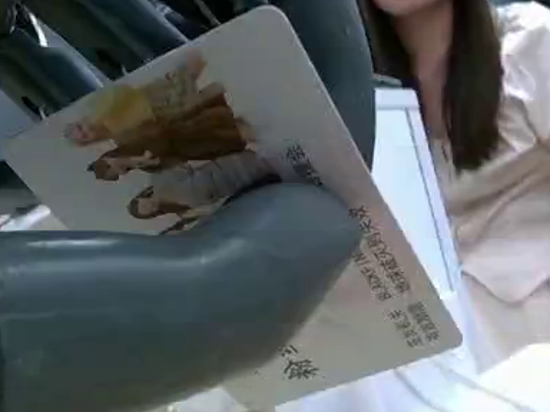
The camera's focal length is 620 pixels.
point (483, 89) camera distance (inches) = 28
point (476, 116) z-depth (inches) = 28
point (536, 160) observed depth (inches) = 29
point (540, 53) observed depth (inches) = 28
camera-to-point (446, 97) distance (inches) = 29
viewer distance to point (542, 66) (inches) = 28
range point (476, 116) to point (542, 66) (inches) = 4
